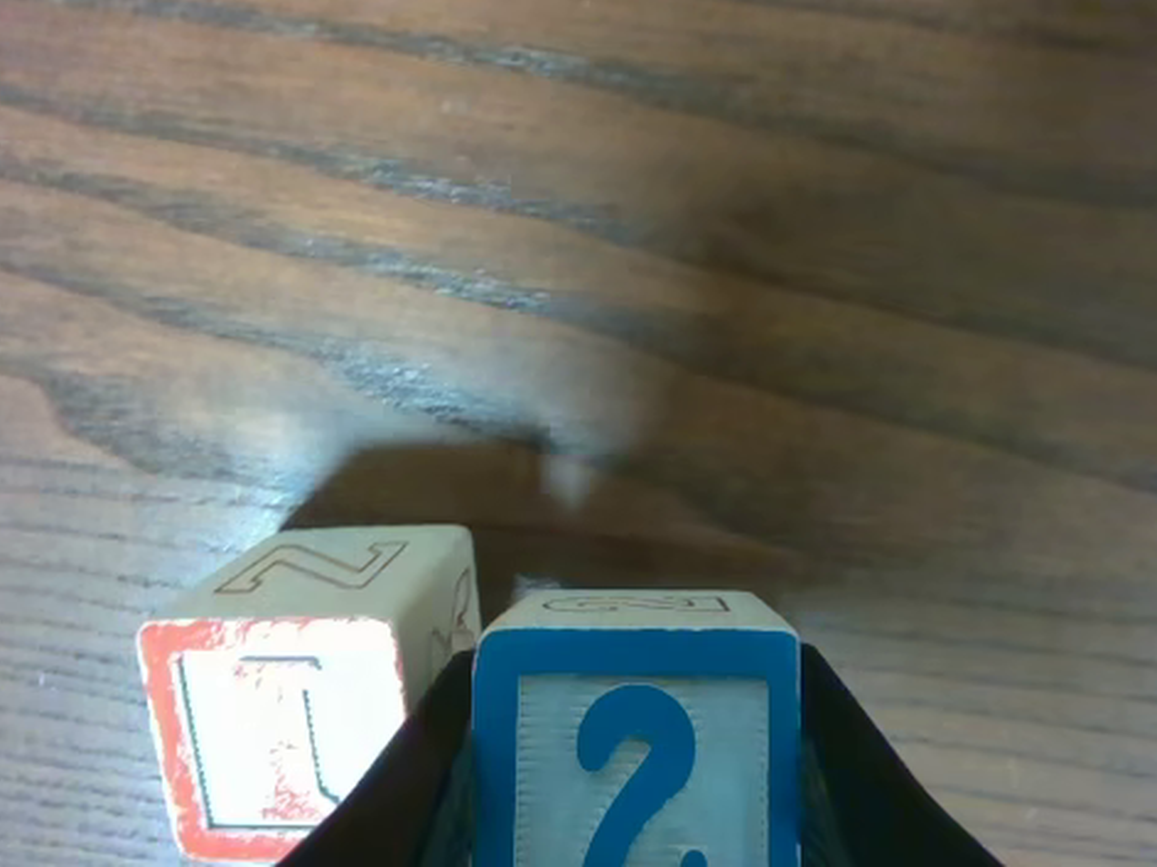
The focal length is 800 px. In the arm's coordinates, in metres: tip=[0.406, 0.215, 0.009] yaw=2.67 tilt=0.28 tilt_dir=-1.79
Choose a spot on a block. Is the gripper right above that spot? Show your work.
Block: pixel (637, 718)
Spot straight below the gripper: (619, 713)
Gap right in the image ~ 0.004 m
Gap up in the image ~ 0.009 m
Image right, in the arm's axes = (cos(yaw), sin(yaw)) = (cos(2.67), sin(2.67)) = (-0.891, 0.454)
Image up, in the arm's axes = (-sin(yaw), cos(yaw)) = (-0.454, -0.891)
Move = gap right * image right + gap up * image up = 0.004 * (-0.891, 0.454) + 0.009 * (-0.454, -0.891) = (-0.008, -0.006) m
Target = tip + move = (0.406, 0.215) + (-0.008, -0.006) = (0.398, 0.209) m
Distance to move = sqrt((-0.008)**2 + (-0.006)**2) = 0.010 m
Lined up (within 0.02 m)? 0.010 < 0.02, so yes
